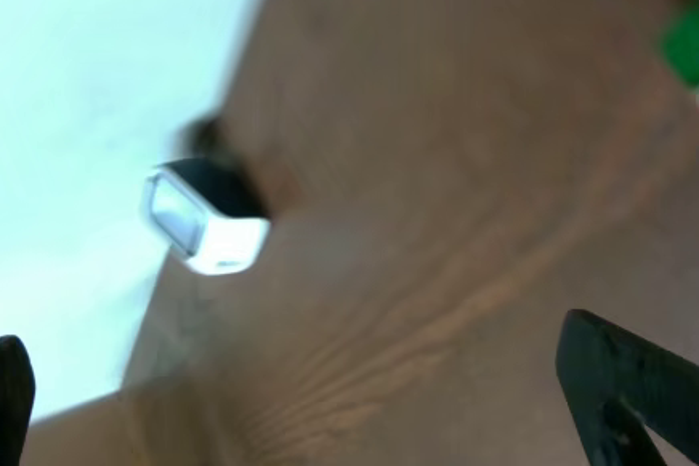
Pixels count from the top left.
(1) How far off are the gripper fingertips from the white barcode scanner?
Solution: 42.1 centimeters
